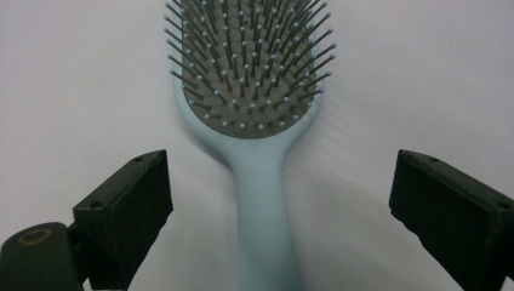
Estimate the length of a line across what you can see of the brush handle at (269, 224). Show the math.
Real size: about 2.2 cm
Opposite edges: (238, 226), (288, 223)
Size in pixels = sqrt((288 - 238)^2 + (226 - 223)^2) = 50 px
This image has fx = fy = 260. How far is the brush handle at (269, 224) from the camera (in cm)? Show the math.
Depth = focal length * real size / size in pixels = 260 * 2.2 / 50 = 11.4 cm
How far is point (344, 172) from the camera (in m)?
0.13
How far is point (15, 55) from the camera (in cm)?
14.0
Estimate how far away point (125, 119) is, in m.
0.14
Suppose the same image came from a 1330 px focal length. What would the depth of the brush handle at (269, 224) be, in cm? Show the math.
Depth = focal length * real size / size in pixels = 1330 * 2.2 / 50 = 58.5 cm
